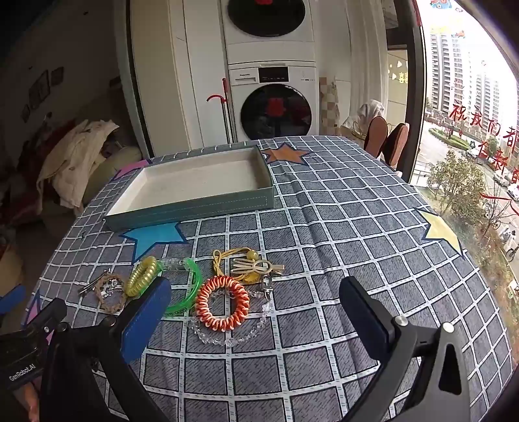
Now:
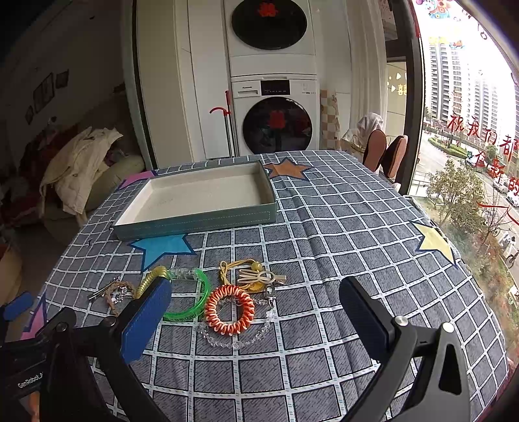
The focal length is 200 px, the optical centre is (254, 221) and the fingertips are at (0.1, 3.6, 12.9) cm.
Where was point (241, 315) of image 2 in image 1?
[234, 309]
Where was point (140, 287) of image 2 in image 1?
[130, 279]
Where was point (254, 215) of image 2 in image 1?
[250, 200]
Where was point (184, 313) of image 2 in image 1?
[175, 306]
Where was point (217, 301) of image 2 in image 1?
[209, 293]
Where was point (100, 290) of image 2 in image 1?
[90, 284]
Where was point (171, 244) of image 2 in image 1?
[163, 233]
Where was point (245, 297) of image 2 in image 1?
[239, 289]
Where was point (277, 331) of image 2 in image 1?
[274, 326]
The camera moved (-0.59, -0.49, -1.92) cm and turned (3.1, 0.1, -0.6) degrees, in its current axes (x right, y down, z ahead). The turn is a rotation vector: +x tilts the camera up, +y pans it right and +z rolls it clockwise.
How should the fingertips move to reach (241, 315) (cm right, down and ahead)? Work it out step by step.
In image 1: (234, 309)
Lens distortion: small
Without the rotation = (234, 309) rotated by (-3.1, -0.1, 0.6) degrees = (232, 322)
Disparity in x = 232 − 241 = -9 px, too small to triangulate
Depth ≈ 19.6 cm
Right of the camera ≈ -1.4 cm
Down from the camera ≈ 10.0 cm
From the fingertips = (right, down, depth) − fingertips = (-1.4, 10.0, 19.6) − (0.1, 3.6, 12.9) = (-1.5, 6.4, 6.7) cm
Would the fingertips close on that exact spot? no
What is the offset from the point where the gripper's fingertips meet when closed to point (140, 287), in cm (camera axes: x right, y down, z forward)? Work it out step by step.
In image 1: (130, 279)
Lens distortion: too large to triangulate
Depth ≈ 22.2 cm
Right of the camera ≈ -14.9 cm
Down from the camera ≈ 8.6 cm
From the fingertips = (right, down, depth) − fingertips = (-14.9, 8.6, 22.2) − (0.1, 3.6, 12.9) = (-15.0, 5.0, 9.3) cm
Would the fingertips close on that exact spot? no
